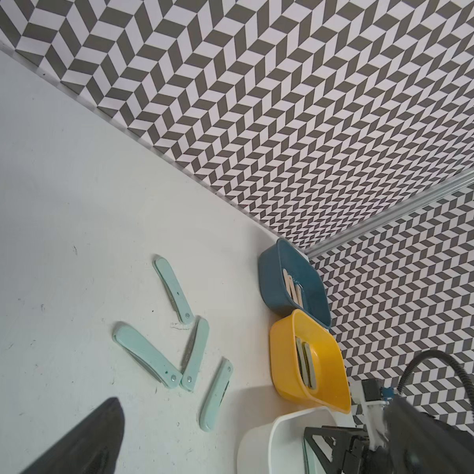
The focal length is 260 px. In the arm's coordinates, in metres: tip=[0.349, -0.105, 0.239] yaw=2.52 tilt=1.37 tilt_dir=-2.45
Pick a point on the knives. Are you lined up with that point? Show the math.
Knives: pixel (147, 354)
Going straight down, the gripper lands at: (6, 471)
Gap right in the picture ≈ 0.084 m
Gap up in the picture ≈ 0.109 m
Picture right, in the arm's axes = (cos(yaw), sin(yaw)) = (cos(2.52), sin(2.52)) = (-0.813, 0.582)
Picture up, in the arm's axes = (-sin(yaw), cos(yaw)) = (-0.582, -0.813)
Move = gap right × picture right + gap up × picture up = 0.084 × (-0.813, 0.582) + 0.109 × (-0.582, -0.813) = (-0.132, -0.040) m
New position = tip + move = (0.349, -0.105) + (-0.132, -0.040) = (0.217, -0.145) m
Length of the move = √((-0.132)² + (-0.040)²) = 0.138 m
Lined up (within 0.02 m)? 0.138 ≥ 0.02, so no
